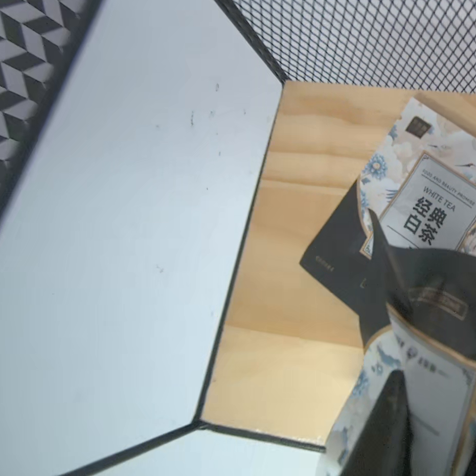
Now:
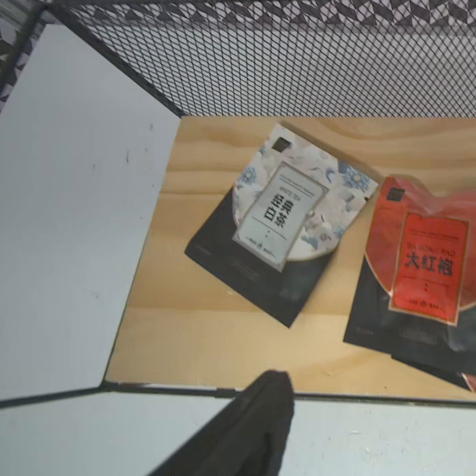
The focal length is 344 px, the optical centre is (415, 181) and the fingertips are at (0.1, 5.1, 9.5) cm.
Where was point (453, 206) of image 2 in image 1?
out of view
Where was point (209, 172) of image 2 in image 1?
[324, 156]
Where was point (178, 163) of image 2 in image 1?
[284, 141]
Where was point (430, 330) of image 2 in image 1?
out of view
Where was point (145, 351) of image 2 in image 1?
[250, 387]
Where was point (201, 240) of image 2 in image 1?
[321, 250]
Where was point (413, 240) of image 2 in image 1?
out of view
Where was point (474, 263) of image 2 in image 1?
out of view
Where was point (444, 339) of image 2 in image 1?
out of view
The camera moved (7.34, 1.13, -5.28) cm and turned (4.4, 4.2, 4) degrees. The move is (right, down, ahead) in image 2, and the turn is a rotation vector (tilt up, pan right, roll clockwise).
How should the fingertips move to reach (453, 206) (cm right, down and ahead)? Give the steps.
Match in image 1: out of view, so can't triangulate
Depth ≈ 19.1 cm
Right of the camera = (x − centre x) × depth / focal length = (453 − 415) × 19.1 / 344 = 2.1 cm
Down from the camera = (y − centre y) × depth / focal length = (206 − 181) × 19.1 / 344 = 1.4 cm
From the fingertips = (right, down, depth) − fingertips = (2.1, 1.4, 19.1) − (0.1, 5.1, 9.5) = (2.0, -3.7, 9.6) cm
Is that point where the fingertips would close? no
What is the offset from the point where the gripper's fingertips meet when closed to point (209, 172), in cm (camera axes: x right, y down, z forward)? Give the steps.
Match in image 1: (324, 156)
Lens distortion: small
Corrected for the turn = (324, 156) rotated by (-4.4, -4.2, -4) degrees = (296, 190)
Disparity in x = 296 − 209 = 87 px
Pixels from centre = 296 − 415 = -119 px
Depth = (focal length × move right − pixels from centre × move ahead) / disparity = (344 × 7.34 − (-119) × (-5.28)) / 87 = (2524.96 − 628.32) / 87 = 1896.64 / 87 = 21.8 cm
Right of the camera = (x − centre x) × depth / focal length = (209 − 415) × 21.8 / 344 = -13.1 cm
Down from the camera = (y − centre y) × depth / focal length = (172 − 181) × 21.8 / 344 = -0.6 cm
From the fingertips = (right, down, depth) − fingertips = (-13.1, -0.6, 21.8) − (0.1, 5.1, 9.5) = (-13.2, -5.7, 12.3) cm
Is that point where the fingertips would close? no
